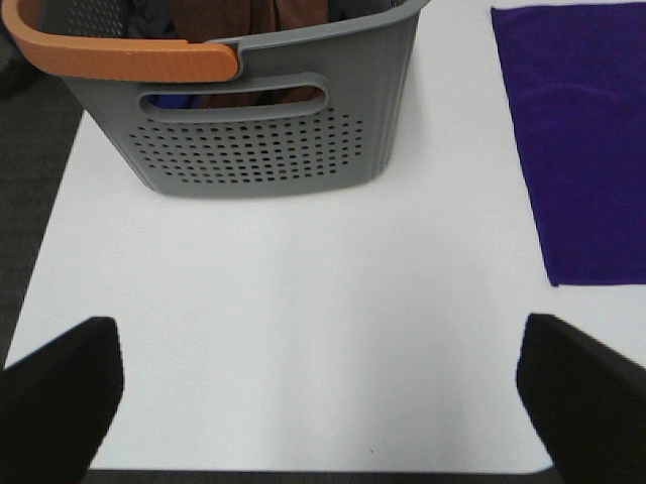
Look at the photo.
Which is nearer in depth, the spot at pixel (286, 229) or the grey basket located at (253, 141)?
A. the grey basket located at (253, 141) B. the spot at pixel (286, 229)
A
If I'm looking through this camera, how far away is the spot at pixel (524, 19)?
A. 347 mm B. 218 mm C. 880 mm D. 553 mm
D
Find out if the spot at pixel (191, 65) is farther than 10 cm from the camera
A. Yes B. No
A
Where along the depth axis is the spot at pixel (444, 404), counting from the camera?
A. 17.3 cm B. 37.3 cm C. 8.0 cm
B
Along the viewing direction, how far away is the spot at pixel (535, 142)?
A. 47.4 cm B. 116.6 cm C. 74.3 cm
A
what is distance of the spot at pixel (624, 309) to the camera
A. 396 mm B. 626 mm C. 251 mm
A
